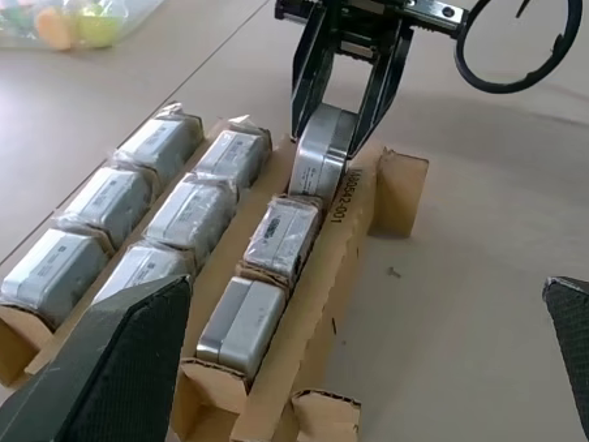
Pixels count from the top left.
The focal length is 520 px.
Input: Given 20 centimetres, is point (304, 184) nearer the camera than that? (Y/N)
Output: N
Input: Given 50 centimetres, is the cardboard divider tray seen at (345, 197) nearer the camera than that? (Y/N)
Output: Y
Input: Given 20 centimetres, is point (353, 33) nearer the camera than that? (Y/N)
Output: N
Input: Given 40 centimetres, is point (162, 189) nearer the camera than that? (Y/N)
Output: Y
Input: Given 10 centimetres, is point (232, 377) nearer the camera than that? (Y/N)
Output: N
